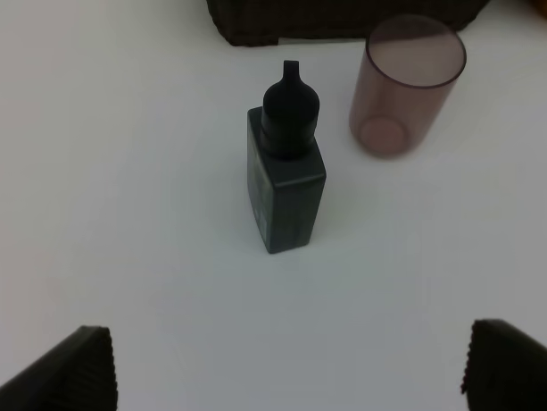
Can you tell me which is farther away, the spot at pixel (x=404, y=84) or the spot at pixel (x=494, y=188)?
=> the spot at pixel (x=494, y=188)
For this image, determine the depth of the spot at pixel (x=394, y=66).
=> approx. 39.1 centimetres
Measure how far the spot at pixel (x=268, y=311) and the spot at pixel (x=441, y=146) are from each other.
=> approx. 20.3 centimetres
